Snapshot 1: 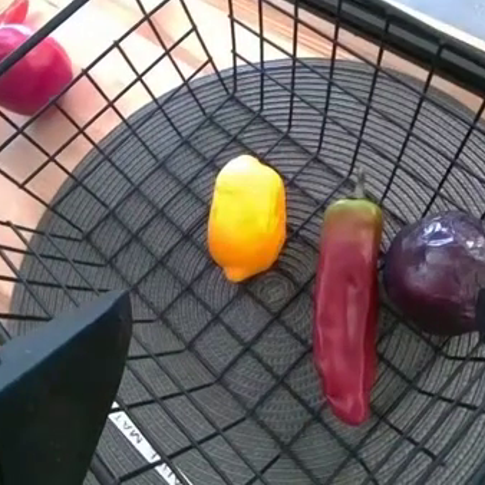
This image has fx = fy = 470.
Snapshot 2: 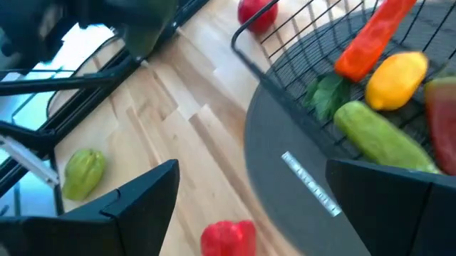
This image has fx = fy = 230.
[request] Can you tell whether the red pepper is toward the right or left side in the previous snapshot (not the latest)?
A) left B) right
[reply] B)
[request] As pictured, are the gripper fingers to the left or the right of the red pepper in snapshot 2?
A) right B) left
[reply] B)
